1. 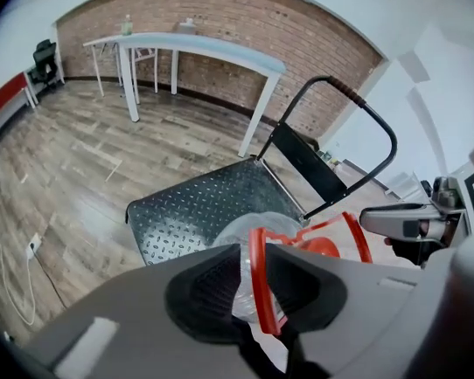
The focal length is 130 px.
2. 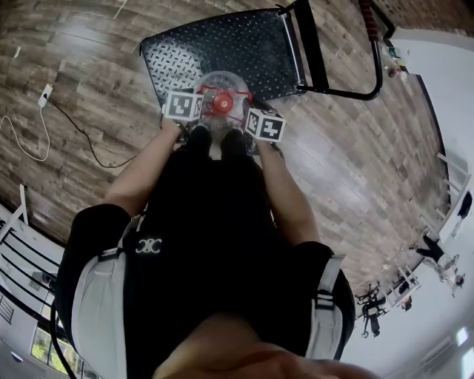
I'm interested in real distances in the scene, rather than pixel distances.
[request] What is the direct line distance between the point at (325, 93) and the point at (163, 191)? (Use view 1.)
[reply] 1721mm.
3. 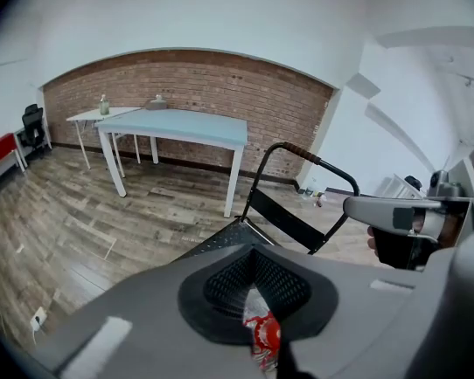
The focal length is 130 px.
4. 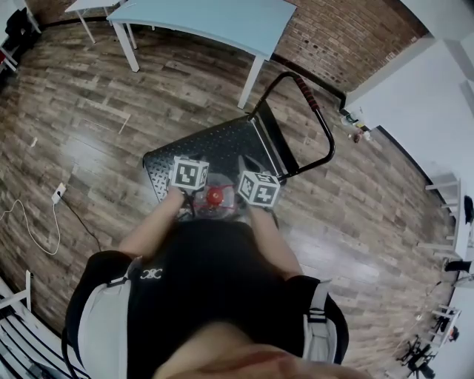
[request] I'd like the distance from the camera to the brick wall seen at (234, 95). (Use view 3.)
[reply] 1194mm.
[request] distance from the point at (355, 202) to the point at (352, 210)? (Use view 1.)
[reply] 199mm.
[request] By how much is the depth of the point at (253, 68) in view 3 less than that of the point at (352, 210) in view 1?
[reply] 160mm.
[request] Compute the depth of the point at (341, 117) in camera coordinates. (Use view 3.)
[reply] 1047mm.
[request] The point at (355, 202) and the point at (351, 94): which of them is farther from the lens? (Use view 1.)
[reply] The point at (355, 202).
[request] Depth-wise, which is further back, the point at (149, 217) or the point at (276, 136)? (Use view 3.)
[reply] The point at (276, 136).
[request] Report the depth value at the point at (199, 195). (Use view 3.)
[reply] 1367mm.
